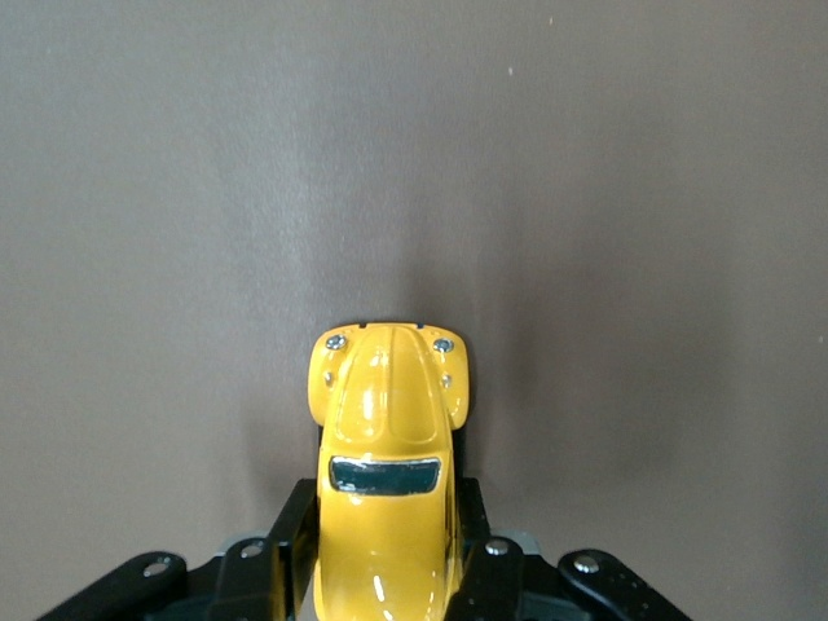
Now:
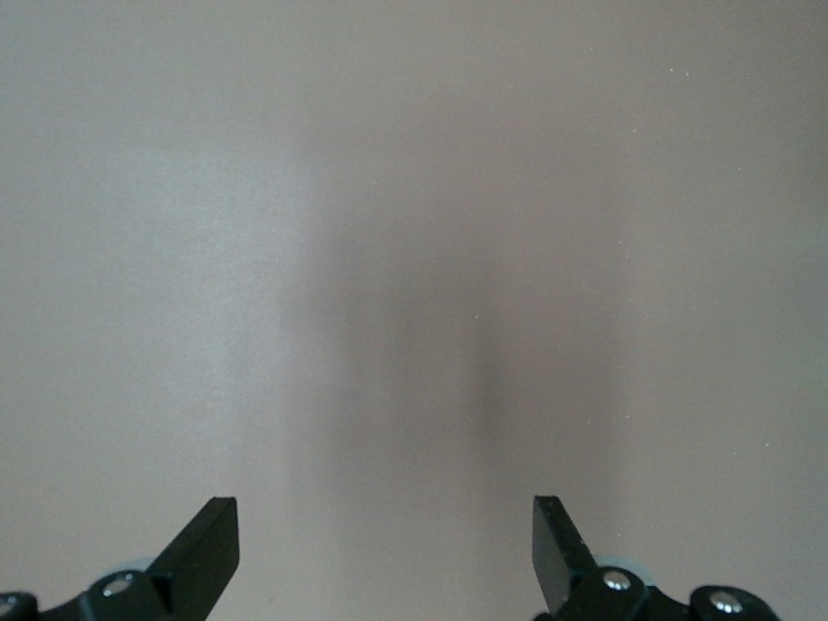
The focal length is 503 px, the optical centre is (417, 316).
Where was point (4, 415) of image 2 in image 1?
out of view
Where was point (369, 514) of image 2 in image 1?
hidden
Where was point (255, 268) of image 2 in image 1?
out of view
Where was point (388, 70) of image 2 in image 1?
out of view
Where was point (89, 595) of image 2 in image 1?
on the gripper
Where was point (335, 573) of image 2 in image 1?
out of view
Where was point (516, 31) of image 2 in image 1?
out of view
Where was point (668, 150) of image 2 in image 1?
out of view
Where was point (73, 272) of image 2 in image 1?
out of view
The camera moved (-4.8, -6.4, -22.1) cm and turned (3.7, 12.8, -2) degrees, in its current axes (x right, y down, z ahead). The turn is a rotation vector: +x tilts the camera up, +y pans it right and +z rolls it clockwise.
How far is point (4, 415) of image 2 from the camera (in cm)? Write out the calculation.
In image 1: out of view, so can't triangulate
Estimated depth ~ 31.6 cm
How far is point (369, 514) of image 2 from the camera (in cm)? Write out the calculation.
In image 1: hidden, so can't triangulate
Estimated depth ~ 37.0 cm
